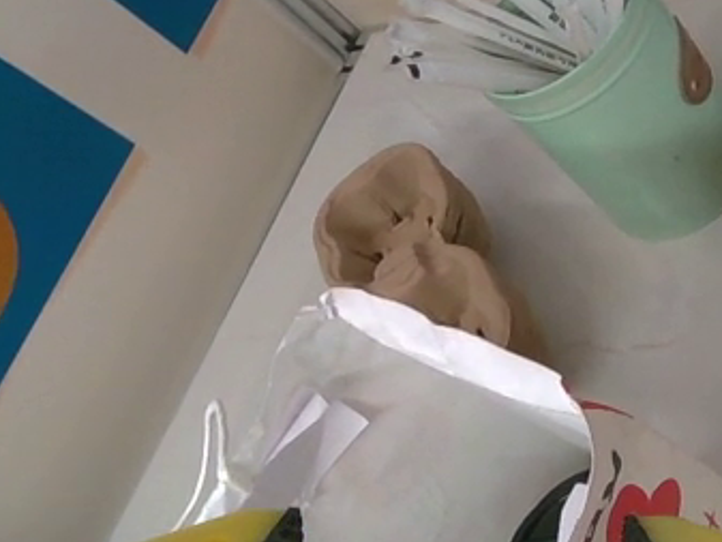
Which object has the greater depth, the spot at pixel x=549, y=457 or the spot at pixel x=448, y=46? spot at pixel x=448, y=46
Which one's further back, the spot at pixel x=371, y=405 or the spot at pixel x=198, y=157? spot at pixel x=198, y=157
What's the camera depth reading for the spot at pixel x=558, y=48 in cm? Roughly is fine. 48
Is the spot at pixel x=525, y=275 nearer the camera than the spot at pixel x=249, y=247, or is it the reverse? spot at pixel x=525, y=275
